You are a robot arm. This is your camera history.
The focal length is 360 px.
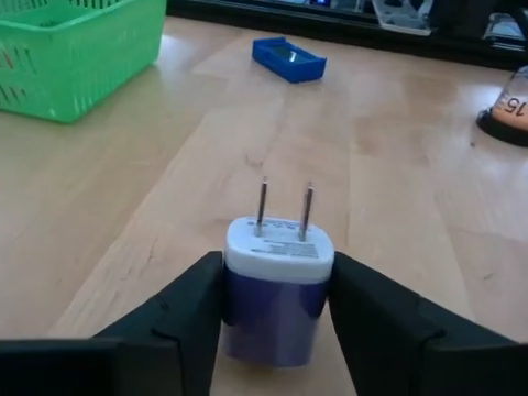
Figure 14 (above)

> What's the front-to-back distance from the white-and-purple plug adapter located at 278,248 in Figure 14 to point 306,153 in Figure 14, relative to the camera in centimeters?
12
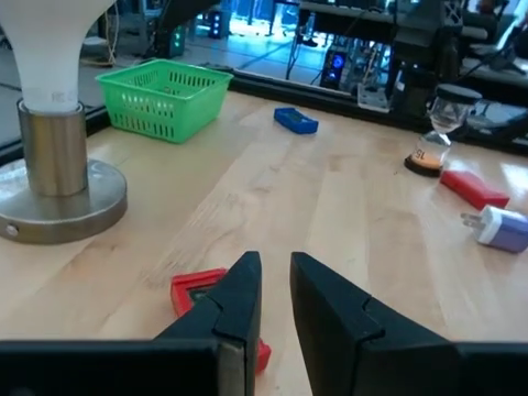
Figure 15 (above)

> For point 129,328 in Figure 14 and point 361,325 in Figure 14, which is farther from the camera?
point 361,325 in Figure 14
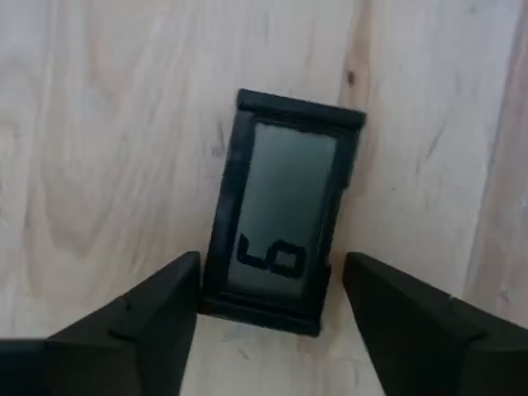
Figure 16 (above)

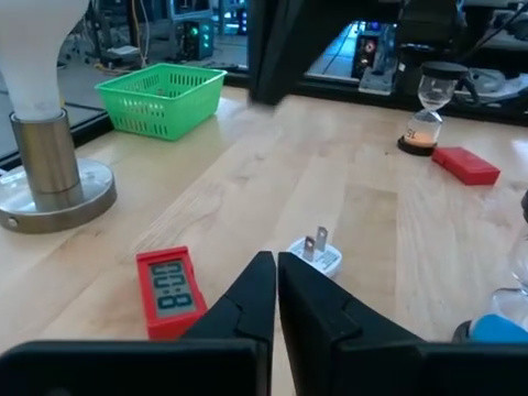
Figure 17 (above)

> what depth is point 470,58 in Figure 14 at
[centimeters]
38
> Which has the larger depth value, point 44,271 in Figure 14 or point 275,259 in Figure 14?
point 44,271 in Figure 14
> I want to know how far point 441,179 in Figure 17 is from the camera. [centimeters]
38
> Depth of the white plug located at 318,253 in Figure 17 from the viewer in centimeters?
21
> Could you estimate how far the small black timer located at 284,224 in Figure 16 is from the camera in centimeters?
9
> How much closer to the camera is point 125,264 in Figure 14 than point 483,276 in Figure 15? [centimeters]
15
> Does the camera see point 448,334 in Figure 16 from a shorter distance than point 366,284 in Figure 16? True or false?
True.
